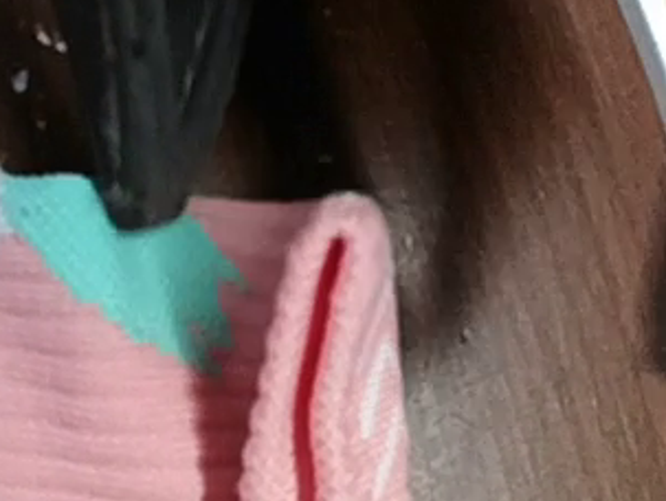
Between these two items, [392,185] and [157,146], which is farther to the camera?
[392,185]

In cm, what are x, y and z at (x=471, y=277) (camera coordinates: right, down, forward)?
(2.3, 0.5, 12.0)

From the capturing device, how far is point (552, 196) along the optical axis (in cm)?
12.8

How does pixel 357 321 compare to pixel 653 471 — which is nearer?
pixel 357 321

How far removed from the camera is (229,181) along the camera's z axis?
0.360 ft

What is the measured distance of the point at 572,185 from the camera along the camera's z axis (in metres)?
0.13

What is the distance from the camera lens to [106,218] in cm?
9.5

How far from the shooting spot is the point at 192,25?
86mm

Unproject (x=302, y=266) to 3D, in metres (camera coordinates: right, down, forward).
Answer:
(-0.004, 0.002, 0.099)

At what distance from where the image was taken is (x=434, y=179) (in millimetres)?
121

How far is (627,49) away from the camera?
0.14 m

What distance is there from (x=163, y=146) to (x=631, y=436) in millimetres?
97

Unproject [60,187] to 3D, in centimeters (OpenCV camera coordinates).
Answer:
(-3.6, -0.8, 9.4)

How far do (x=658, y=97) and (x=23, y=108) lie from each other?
12.0cm

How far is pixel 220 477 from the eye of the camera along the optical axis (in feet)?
0.31

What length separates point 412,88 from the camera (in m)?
0.12

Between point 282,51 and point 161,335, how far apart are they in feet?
0.16

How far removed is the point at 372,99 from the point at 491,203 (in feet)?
0.09

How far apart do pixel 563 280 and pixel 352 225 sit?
0.05m

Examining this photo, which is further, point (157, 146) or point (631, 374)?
point (631, 374)

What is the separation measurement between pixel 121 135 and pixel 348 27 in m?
0.06
